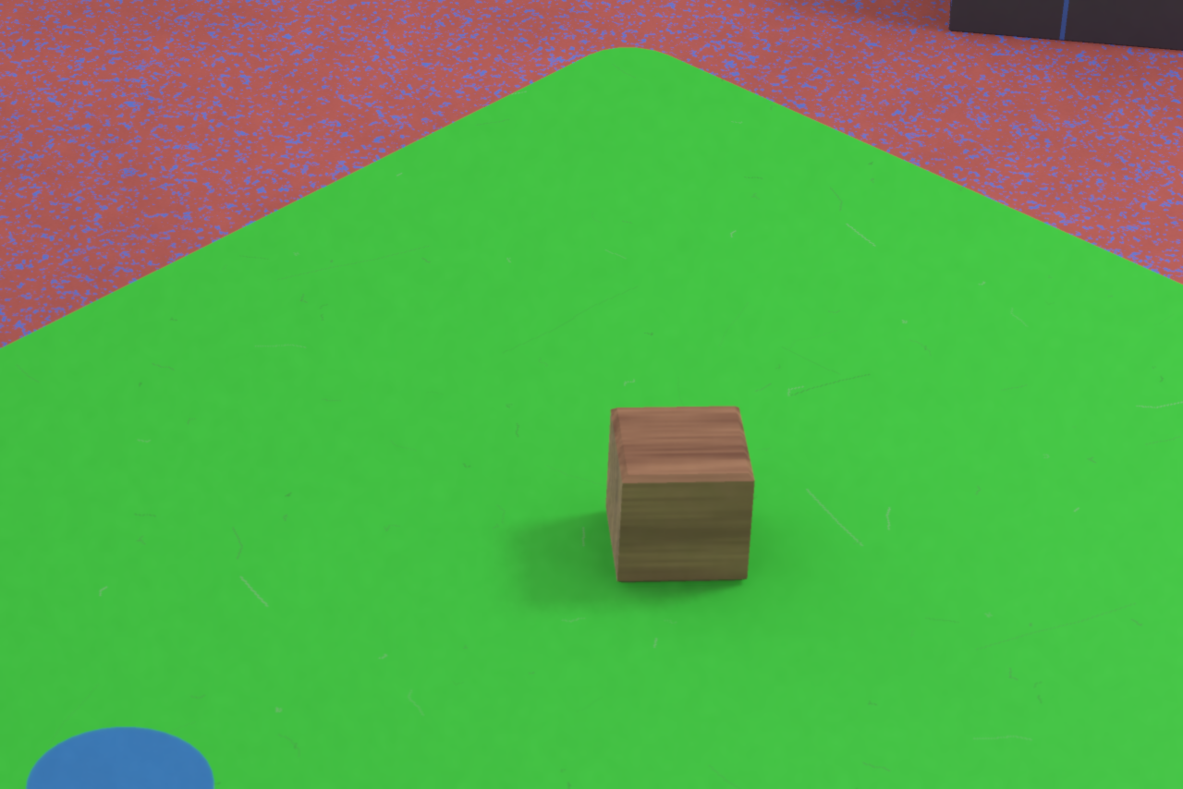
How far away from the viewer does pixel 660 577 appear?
90.2 centimetres

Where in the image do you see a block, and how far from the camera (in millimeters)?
[679, 493], 888 millimeters

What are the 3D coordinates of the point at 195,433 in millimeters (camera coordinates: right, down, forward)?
(-103, 10, 951)

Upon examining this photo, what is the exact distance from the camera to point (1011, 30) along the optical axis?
45.45 inches

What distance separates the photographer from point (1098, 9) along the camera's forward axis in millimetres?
1147

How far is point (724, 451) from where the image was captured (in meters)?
0.896

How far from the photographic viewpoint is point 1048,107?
3.668 ft

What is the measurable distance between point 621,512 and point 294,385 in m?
0.122

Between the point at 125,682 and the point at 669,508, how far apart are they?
0.451ft

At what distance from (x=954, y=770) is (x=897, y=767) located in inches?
0.51

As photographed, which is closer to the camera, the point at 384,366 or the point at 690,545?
the point at 690,545

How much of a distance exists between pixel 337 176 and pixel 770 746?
283 millimetres

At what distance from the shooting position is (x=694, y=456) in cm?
89.3

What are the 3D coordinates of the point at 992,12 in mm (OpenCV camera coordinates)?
(126, -120, 1152)

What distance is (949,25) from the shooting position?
115.6 cm

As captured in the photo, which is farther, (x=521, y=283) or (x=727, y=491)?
(x=521, y=283)

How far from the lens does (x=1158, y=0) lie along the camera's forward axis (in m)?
1.143

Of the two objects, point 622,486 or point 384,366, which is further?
point 384,366
